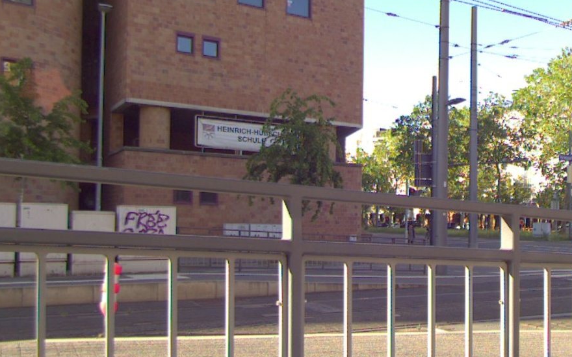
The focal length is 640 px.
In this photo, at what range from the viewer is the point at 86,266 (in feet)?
44.4

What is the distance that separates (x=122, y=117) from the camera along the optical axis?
35907 millimetres

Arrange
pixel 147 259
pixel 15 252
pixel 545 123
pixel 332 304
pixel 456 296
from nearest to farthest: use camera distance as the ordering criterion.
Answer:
1. pixel 332 304
2. pixel 456 296
3. pixel 15 252
4. pixel 147 259
5. pixel 545 123

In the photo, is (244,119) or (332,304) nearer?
(332,304)

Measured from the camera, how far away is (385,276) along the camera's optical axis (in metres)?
13.6

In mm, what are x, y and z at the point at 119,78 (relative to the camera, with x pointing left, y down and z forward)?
(7145, -4189, 30019)

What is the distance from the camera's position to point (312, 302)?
34.2ft

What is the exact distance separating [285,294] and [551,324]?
521 centimetres

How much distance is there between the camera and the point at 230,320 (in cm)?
870

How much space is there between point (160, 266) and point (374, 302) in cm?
545

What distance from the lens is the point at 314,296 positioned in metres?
11.3

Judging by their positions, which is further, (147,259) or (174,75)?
(174,75)

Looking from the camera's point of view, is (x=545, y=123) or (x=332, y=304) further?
(x=545, y=123)

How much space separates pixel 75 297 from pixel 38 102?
45.7 feet

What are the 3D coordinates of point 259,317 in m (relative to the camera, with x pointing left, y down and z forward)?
(0.33, 1.80, 8.68)

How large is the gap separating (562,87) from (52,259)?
60.7 meters

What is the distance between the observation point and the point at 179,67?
100 feet

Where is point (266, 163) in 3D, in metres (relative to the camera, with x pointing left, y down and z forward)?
(0.72, -0.57, 25.92)

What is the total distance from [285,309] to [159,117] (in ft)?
72.2

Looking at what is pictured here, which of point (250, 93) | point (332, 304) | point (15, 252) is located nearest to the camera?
point (332, 304)

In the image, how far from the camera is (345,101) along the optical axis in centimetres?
3428

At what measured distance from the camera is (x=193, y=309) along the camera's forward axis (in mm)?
9562

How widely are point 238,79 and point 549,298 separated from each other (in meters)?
23.4
